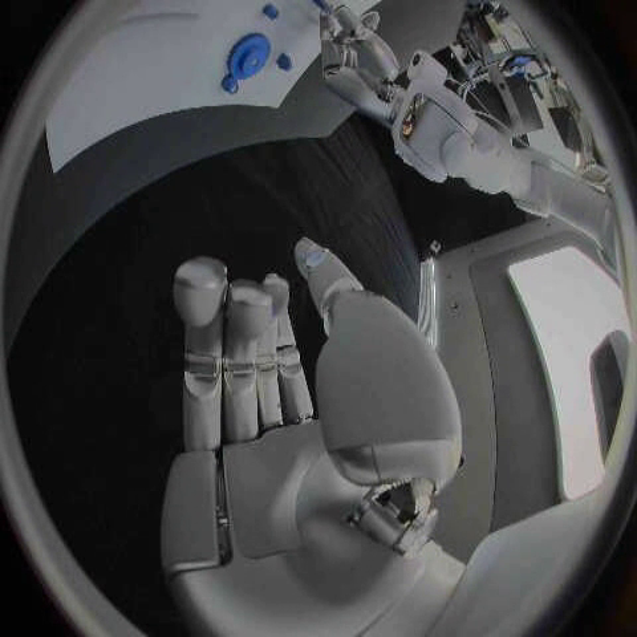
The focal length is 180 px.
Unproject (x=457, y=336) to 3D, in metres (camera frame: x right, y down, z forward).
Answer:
(1.404, 0.142, 1.410)

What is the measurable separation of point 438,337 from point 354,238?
4.081ft

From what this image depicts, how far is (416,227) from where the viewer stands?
7.782 feet

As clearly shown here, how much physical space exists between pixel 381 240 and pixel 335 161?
71.6cm

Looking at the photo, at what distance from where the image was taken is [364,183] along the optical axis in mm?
1445

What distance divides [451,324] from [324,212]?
5.191 feet

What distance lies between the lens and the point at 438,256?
7.596ft

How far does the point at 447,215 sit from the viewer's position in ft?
6.384

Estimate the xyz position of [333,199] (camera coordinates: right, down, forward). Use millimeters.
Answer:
(133, -621, 1067)

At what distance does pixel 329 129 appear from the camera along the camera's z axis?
544mm

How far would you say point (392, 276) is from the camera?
1.599 m

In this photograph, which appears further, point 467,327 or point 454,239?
point 454,239

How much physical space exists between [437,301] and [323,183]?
1.764 m

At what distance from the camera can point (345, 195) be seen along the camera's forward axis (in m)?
1.183

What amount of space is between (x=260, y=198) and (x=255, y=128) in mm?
398

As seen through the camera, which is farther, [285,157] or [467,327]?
[467,327]

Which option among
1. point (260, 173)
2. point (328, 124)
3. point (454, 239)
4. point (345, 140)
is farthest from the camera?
point (454, 239)

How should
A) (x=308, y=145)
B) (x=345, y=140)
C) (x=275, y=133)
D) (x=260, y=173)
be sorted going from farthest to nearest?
(x=345, y=140), (x=308, y=145), (x=260, y=173), (x=275, y=133)

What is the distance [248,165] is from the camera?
0.635m

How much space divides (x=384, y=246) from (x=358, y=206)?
429mm

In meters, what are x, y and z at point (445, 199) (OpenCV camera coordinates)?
(1.812, -1.306, 1.855)

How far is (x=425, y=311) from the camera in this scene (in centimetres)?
194.2
